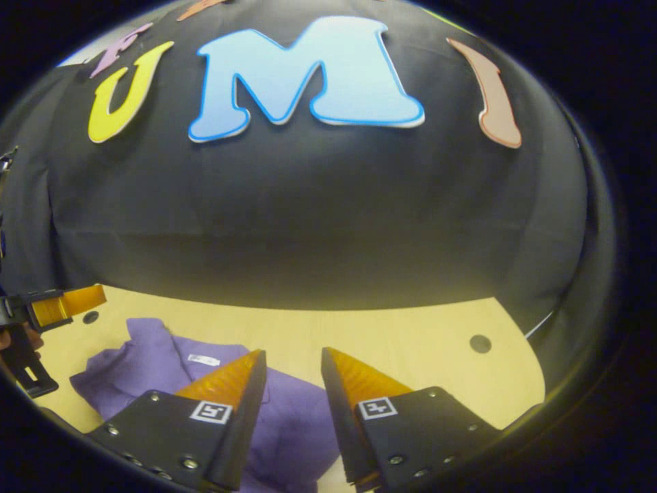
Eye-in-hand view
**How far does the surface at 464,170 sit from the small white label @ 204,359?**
51.2 centimeters.

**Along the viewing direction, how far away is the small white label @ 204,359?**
25.1 centimeters.

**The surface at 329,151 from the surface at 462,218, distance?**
24.2 centimeters.

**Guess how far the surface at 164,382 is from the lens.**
18.4 centimeters.

